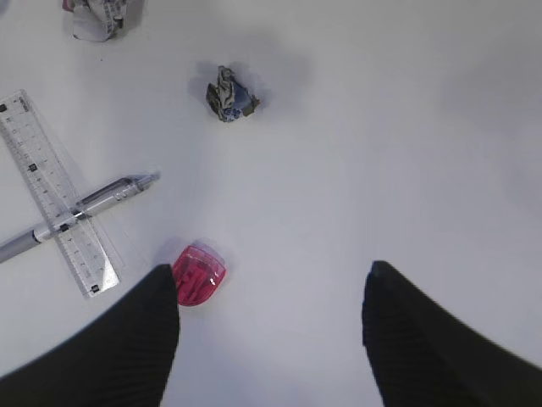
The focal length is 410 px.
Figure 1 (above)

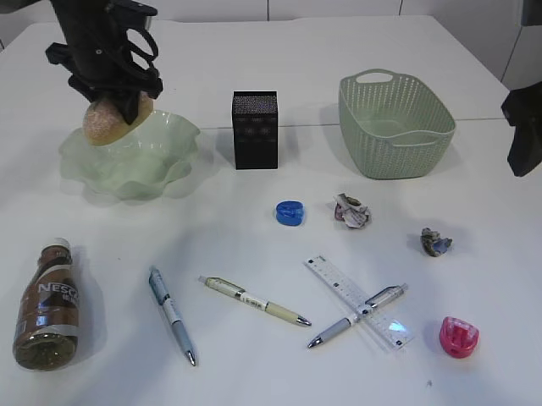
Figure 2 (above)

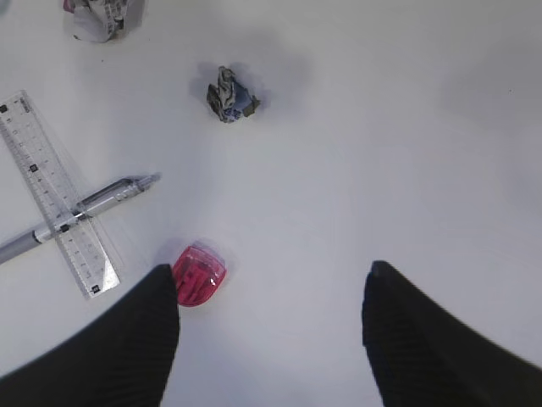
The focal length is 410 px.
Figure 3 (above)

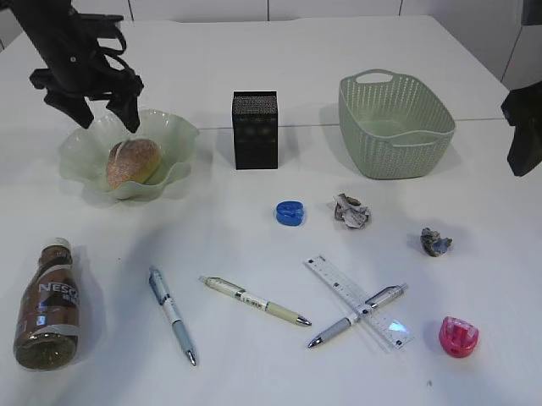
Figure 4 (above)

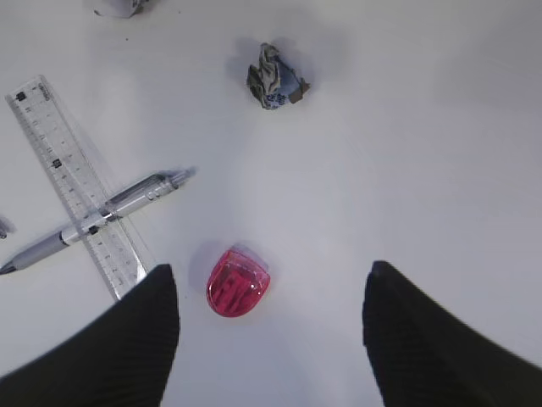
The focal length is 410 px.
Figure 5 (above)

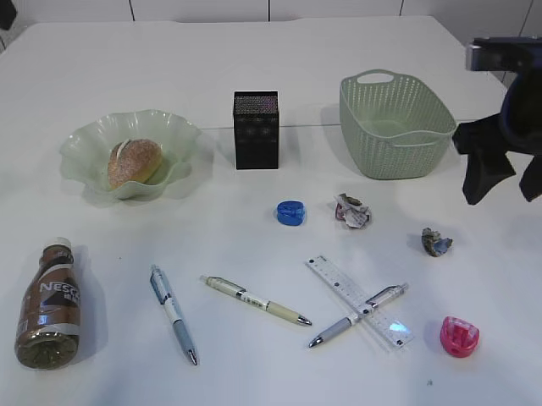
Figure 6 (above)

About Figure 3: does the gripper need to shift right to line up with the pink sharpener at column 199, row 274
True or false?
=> false
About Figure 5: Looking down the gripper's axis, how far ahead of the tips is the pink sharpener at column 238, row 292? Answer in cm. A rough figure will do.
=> 13
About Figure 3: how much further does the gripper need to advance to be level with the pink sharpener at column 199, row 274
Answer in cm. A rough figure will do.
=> 16
